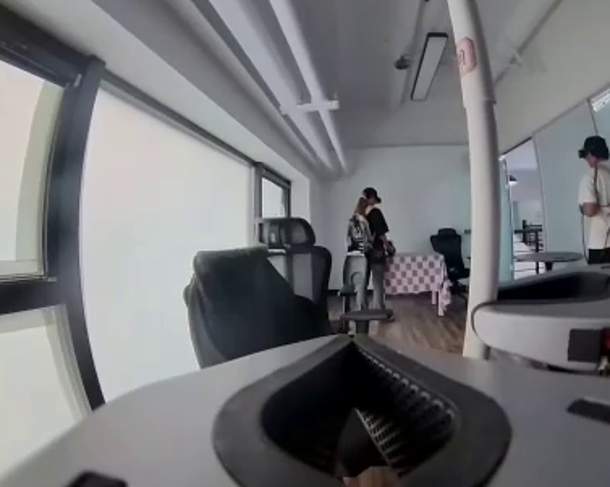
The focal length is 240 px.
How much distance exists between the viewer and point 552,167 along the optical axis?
6.369 ft

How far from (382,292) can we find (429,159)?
227.5cm

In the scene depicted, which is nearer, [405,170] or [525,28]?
[525,28]

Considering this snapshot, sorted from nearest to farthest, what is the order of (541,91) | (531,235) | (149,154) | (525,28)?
(149,154) → (525,28) → (541,91) → (531,235)

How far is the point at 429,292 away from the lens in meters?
3.287

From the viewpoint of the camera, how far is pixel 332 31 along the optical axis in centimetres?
198.5

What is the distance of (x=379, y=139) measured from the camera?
3.587 m

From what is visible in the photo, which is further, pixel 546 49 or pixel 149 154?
pixel 546 49

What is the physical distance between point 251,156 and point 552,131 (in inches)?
136.16

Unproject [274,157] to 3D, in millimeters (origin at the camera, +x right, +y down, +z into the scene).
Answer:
(-295, -776, 2151)

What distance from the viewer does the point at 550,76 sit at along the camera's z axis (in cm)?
153.4

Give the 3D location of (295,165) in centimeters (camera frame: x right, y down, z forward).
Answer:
(-11.8, -83.4, 255.5)

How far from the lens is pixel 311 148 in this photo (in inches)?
99.98

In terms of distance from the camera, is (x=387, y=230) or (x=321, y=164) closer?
(x=387, y=230)

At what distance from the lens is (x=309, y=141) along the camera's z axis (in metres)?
2.300

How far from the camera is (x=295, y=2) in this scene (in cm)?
73.7

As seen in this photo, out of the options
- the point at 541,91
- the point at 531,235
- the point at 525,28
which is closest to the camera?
the point at 525,28

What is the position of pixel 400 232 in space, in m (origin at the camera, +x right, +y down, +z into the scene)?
(1.445, -0.152, 3.520)

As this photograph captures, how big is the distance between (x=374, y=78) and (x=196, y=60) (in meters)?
2.731

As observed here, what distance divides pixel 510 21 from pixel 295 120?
106.99 inches

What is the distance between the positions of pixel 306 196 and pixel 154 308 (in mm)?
2201

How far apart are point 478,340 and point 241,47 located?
1456 millimetres

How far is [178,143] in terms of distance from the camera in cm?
141.3
